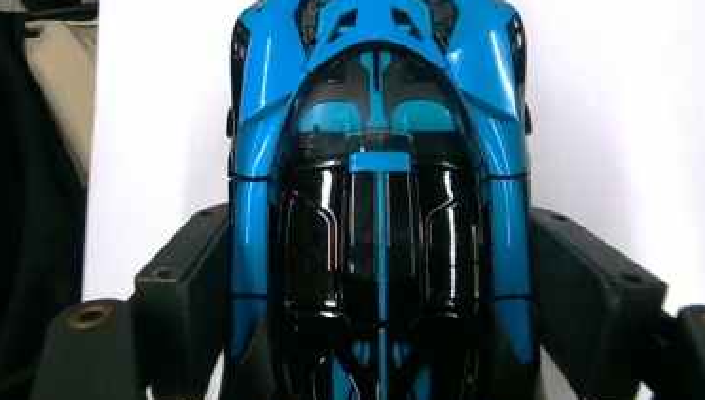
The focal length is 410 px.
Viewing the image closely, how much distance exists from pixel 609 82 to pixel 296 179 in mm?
128

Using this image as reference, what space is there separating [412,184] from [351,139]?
0.046 ft

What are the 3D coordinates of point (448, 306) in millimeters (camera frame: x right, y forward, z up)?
(17, 73, -19)

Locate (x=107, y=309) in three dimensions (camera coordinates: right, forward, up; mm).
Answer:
(-37, 59, -16)

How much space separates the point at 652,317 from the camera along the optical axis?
62mm

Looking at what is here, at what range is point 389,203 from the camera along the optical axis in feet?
0.24

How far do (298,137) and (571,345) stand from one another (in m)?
0.06

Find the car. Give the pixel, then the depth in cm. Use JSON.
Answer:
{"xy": [379, 160], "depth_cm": 7.4}

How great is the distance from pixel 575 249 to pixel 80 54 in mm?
290

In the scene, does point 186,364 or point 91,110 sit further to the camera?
point 91,110

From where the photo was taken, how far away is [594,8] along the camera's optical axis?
0.15 m

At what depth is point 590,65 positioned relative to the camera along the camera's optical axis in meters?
0.15

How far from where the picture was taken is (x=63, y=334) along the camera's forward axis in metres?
0.05

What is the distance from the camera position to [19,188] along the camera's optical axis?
202 mm

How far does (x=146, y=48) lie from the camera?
0.488 feet

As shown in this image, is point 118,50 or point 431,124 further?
point 118,50

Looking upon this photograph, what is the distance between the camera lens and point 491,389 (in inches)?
2.75

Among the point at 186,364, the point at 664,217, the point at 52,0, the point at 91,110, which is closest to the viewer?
the point at 186,364
